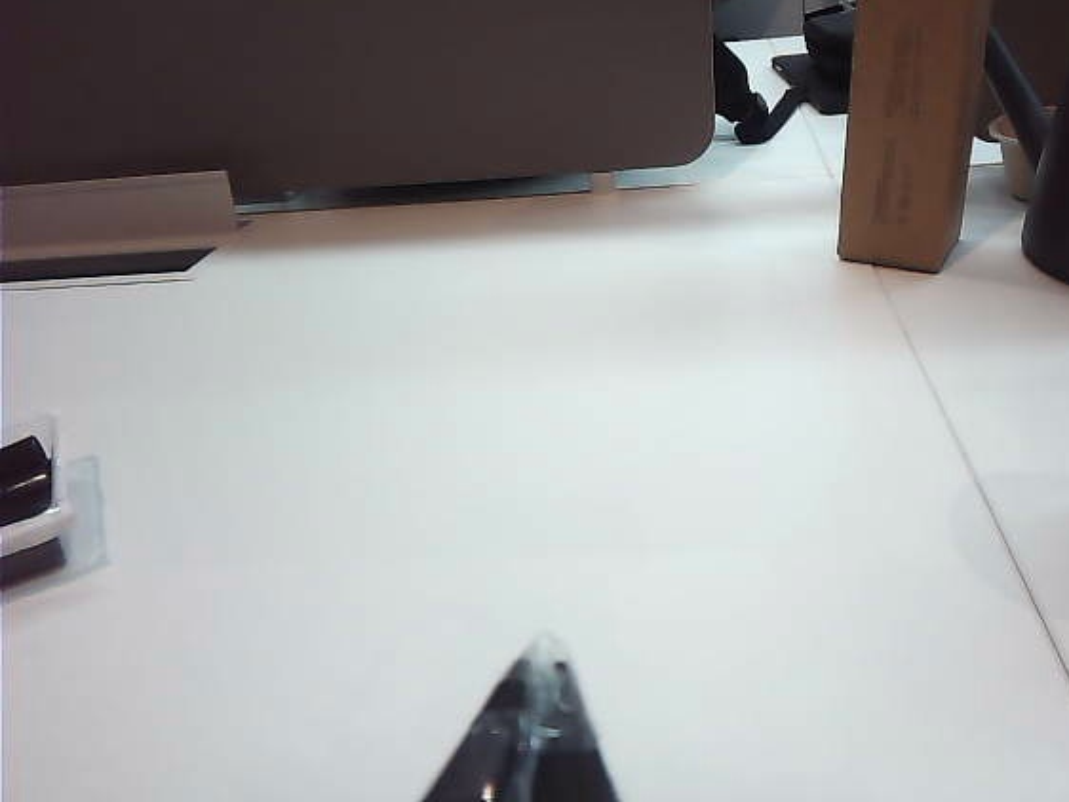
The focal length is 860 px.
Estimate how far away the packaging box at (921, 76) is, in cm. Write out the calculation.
Physical size ≈ 7.2 cm
Edges: (853, 72), (978, 81)
Apparent size = √((978 - 853)² + (81 - 72)²) = 125 px
Depth = focal length × physical size / apparent size = 860 × 7.2 / 125 = 49.5 cm
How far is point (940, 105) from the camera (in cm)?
51.4
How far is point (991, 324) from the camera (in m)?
0.50
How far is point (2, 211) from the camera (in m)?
0.77
